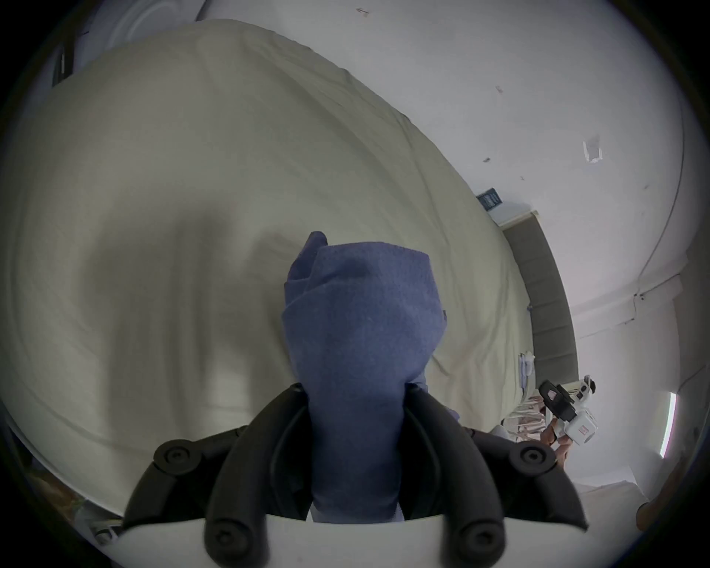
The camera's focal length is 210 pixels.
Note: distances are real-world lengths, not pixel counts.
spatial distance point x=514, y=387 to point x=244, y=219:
36.4 in
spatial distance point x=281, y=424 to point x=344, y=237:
7.7 in
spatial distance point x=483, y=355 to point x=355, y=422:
18.0 in
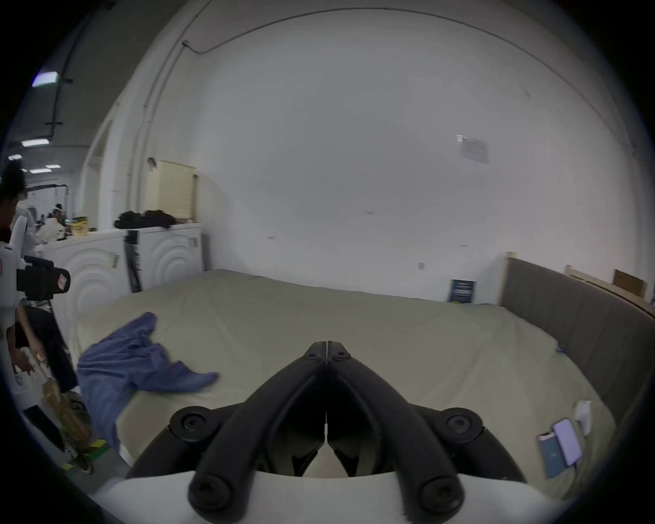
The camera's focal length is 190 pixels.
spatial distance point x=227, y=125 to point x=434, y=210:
67.6 in
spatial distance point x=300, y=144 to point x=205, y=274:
42.1 in
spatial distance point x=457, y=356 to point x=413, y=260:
27.0 in
